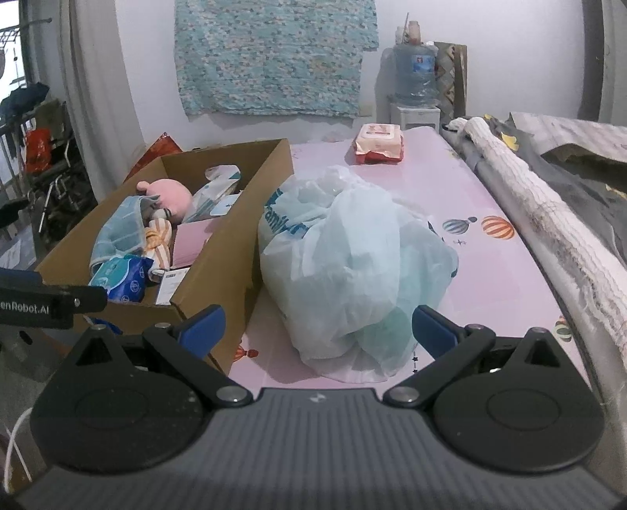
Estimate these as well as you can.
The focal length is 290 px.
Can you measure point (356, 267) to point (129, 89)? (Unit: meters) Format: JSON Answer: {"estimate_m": 1.748}
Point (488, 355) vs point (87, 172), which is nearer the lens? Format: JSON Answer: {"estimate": "point (488, 355)"}
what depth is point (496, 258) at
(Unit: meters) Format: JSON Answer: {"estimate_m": 0.366}
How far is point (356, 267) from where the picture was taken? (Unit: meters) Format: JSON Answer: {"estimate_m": 0.225}
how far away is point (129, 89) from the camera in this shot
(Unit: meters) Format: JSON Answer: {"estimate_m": 1.220}
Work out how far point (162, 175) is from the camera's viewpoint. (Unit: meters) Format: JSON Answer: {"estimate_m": 0.525}
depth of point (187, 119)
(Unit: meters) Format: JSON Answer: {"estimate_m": 1.842}
